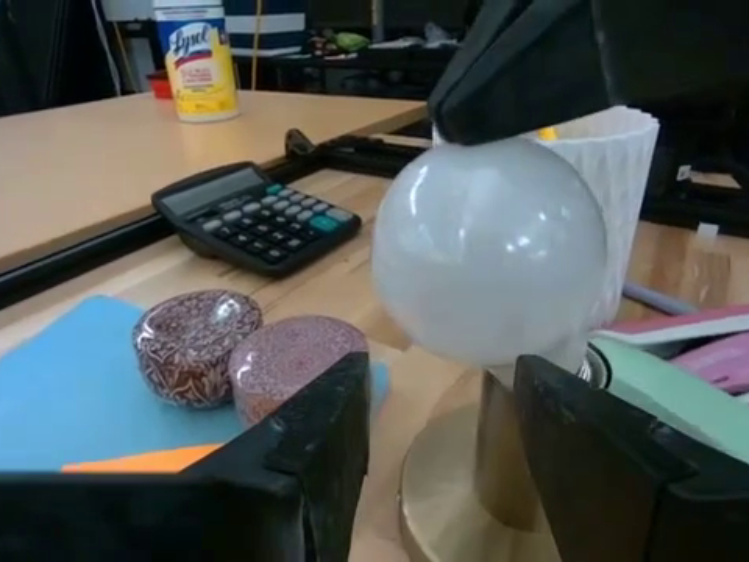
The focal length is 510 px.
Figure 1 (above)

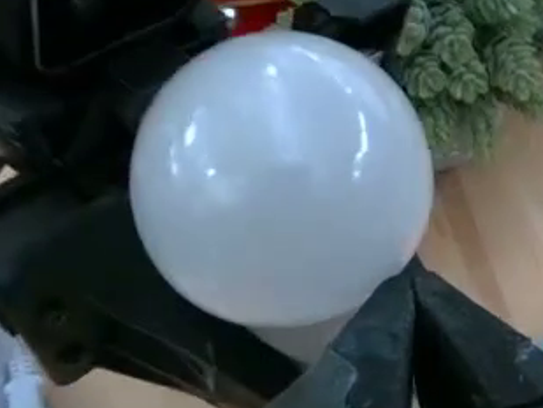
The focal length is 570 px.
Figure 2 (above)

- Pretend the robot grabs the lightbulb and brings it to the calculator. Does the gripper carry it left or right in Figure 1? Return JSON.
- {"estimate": "left"}
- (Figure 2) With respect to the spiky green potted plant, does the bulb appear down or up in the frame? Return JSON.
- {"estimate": "down"}
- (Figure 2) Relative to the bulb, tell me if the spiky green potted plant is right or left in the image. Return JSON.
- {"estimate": "right"}
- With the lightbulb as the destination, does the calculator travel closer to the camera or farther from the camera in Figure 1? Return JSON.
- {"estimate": "closer"}
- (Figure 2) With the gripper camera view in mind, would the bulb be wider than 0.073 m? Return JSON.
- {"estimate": false}
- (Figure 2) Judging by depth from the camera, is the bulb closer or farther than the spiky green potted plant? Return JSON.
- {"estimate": "closer"}
